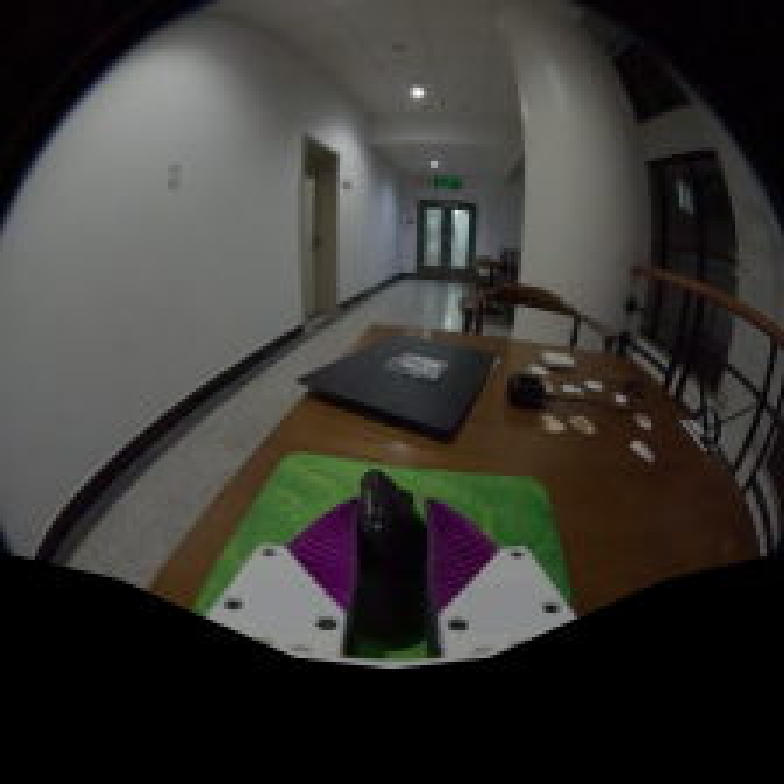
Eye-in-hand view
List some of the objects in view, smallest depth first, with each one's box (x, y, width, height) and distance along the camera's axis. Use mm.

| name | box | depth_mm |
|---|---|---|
| green mat | [196, 452, 374, 206] | 258 |
| small white piece | [542, 413, 25, 21] | 360 |
| small white piece | [570, 416, 25, 18] | 360 |
| black power adapter | [508, 374, 38, 36] | 389 |
| black laptop | [298, 336, 199, 102] | 428 |
| wooden chair | [458, 284, 162, 70] | 1210 |

